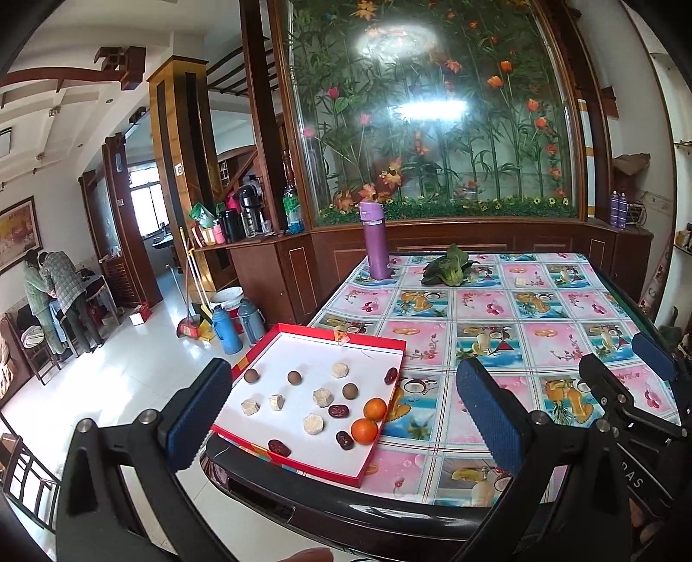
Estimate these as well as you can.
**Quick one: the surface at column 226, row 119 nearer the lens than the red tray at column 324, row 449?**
No.

